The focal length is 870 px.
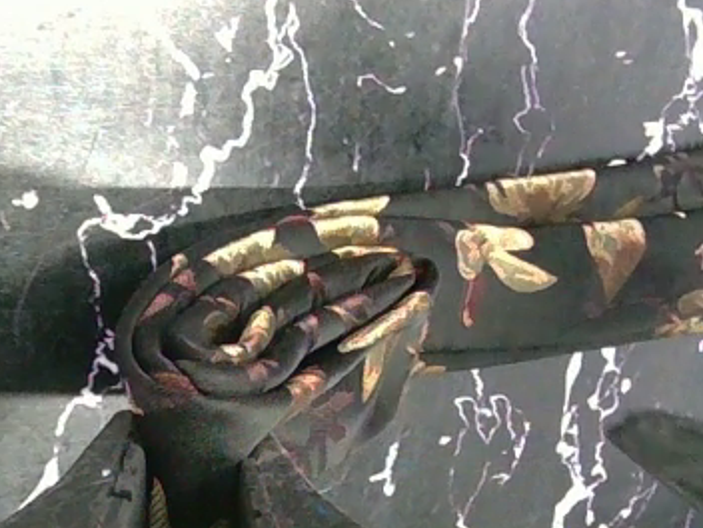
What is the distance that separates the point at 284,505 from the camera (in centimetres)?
10.0

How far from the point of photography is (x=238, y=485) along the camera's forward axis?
116 mm

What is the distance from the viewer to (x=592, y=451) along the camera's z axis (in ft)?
0.94

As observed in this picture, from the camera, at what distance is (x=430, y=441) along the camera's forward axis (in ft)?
0.80

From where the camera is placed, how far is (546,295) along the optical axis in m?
0.23

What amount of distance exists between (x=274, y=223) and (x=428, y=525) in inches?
4.62

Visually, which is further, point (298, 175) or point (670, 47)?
point (670, 47)

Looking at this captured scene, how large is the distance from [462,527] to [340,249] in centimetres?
11.7

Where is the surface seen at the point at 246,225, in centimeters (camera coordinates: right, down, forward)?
(-2.2, -0.8, 17.8)

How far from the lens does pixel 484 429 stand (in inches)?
10.00

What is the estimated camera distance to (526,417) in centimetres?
26.3

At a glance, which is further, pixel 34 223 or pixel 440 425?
pixel 440 425

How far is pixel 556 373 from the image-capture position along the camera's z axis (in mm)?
265

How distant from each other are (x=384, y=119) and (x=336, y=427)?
0.270 feet

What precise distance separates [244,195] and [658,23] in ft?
0.42

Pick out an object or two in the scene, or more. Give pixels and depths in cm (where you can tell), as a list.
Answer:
- small spiral coil [272,327]: 14.5 cm
- dark tie [572,257]

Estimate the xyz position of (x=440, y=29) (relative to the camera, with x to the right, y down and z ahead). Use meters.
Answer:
(0.019, -0.053, 0.207)

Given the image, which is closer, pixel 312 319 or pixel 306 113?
pixel 312 319
